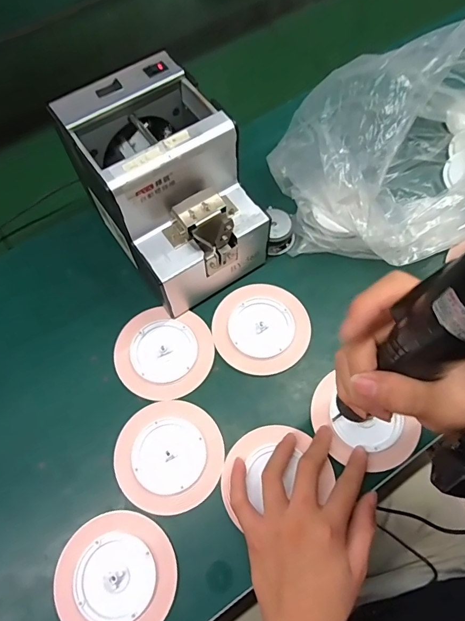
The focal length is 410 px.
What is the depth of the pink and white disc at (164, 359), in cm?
42.1
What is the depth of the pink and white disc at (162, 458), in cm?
38.1
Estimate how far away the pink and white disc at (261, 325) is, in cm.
43.0
